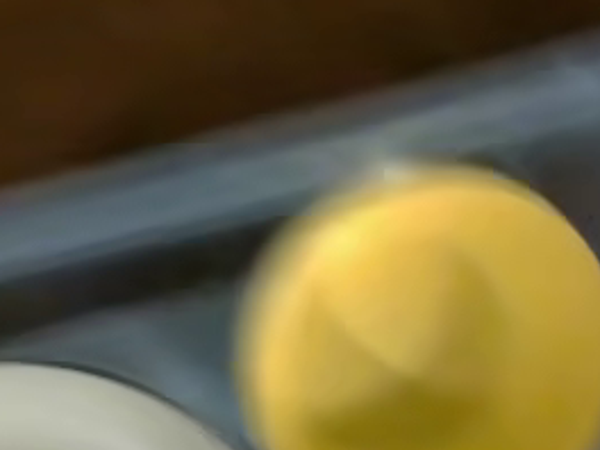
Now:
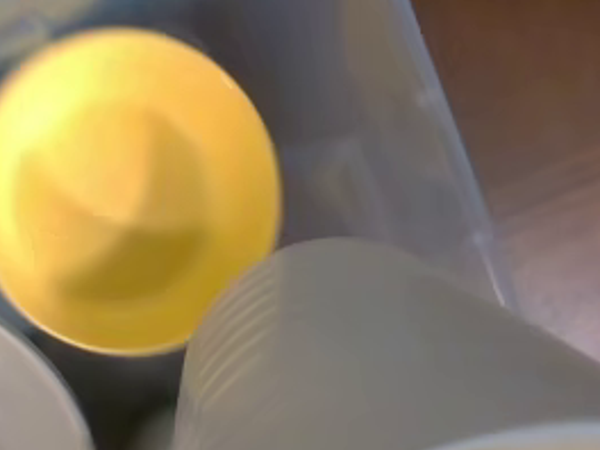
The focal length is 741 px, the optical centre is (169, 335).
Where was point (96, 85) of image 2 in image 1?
[412, 220]
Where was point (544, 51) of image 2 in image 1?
out of view
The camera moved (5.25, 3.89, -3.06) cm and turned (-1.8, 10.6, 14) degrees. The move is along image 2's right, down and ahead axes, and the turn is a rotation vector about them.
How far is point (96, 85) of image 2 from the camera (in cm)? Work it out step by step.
Match in image 1: (412, 220)
Lens distortion: small
Corrected for the turn = (412, 220) rotated by (1.8, -10.6, -14) degrees = (233, 164)
Shift in x = 233 − 96 = 137 px
Pixels from centre = 233 − 169 = 64 px
Depth = (focal length × move right − pixels from centre × move ahead) / shift = (741 × 5.25 − 64 × (-3.06)) / 137 = (3890.25 − (-195.84)) / 137 = 4086.09 / 137 = 29.8 cm
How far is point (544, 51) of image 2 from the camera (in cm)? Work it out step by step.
Match in image 1: out of view, so can't triangulate
Estimated depth ≈ 39.1 cm
